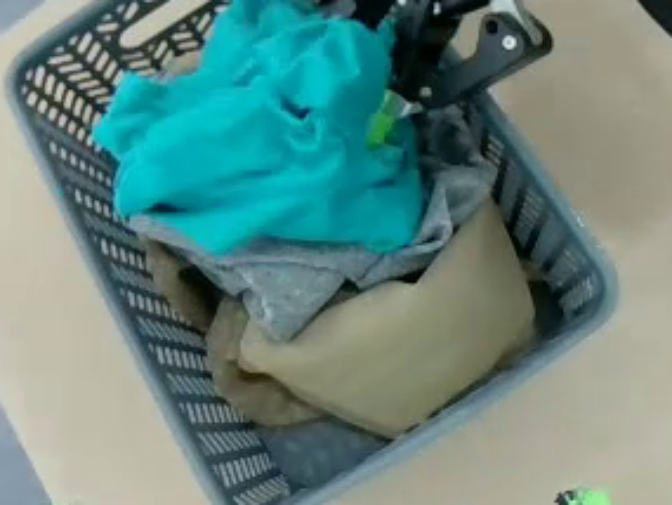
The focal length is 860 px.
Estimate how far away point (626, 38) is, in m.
0.541
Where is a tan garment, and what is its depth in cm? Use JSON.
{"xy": [387, 355], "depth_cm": 41.8}
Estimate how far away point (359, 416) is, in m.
0.453
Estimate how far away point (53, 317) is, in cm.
57.3
